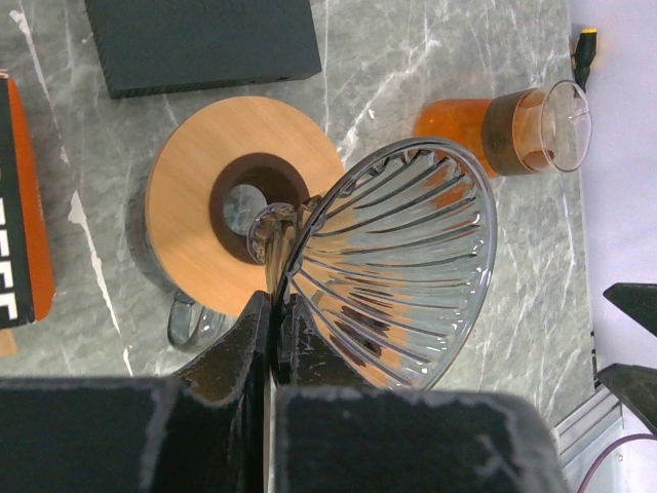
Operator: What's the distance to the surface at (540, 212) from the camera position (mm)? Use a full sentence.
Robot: The z-distance from the camera to the surface at (540, 212) is 571 millimetres.
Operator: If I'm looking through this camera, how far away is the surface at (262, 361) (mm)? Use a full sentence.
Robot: The camera's distance to the surface at (262, 361) comes out to 91 millimetres.
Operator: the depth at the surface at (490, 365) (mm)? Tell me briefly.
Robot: The camera depth at the surface at (490, 365) is 537 millimetres.
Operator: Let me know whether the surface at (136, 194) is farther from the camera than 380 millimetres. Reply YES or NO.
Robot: NO
